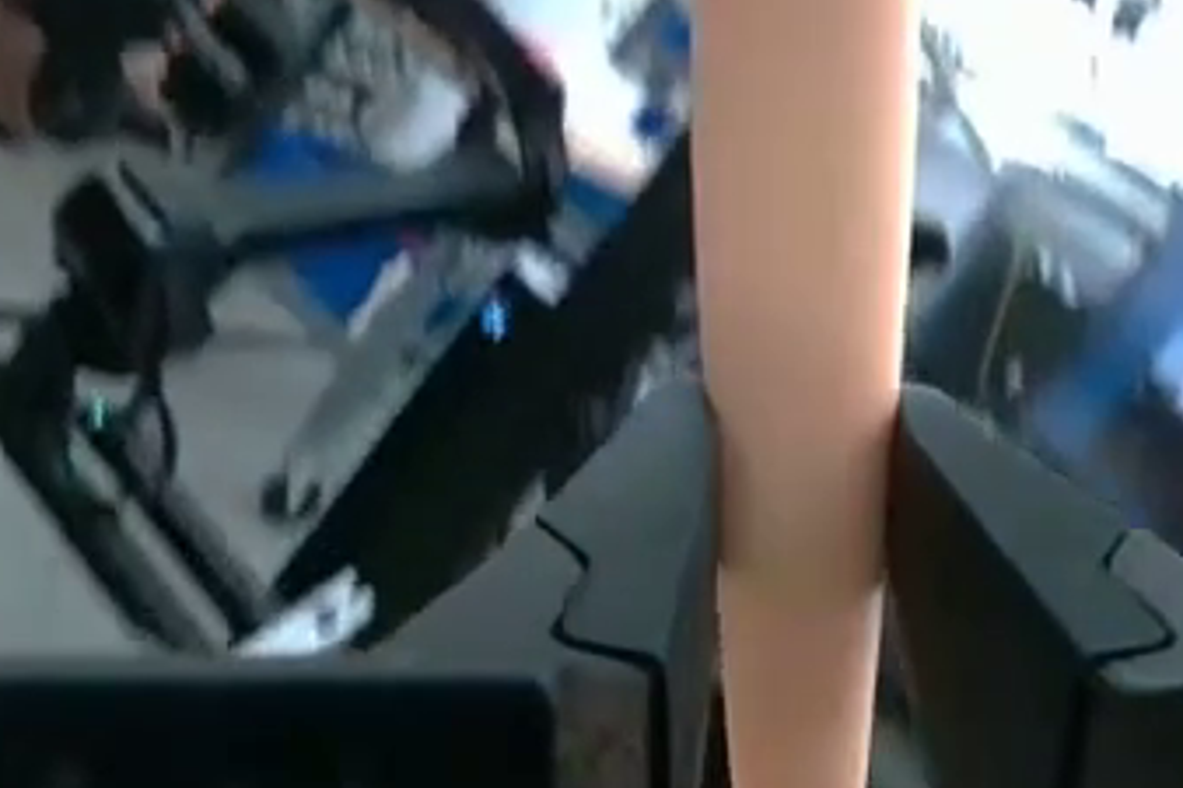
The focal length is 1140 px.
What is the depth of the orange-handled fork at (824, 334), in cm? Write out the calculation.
Actual span ≈ 1.7 cm
Opposite edges: (701, 334), (901, 334)
Span in pixels = 901 - 701 = 200 px
Distance = focal length · actual span / span in pixels = 1140 · 1.7 / 200 = 9.7 cm
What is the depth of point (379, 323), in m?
2.016
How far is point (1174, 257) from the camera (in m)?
1.292
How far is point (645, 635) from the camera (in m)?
0.062
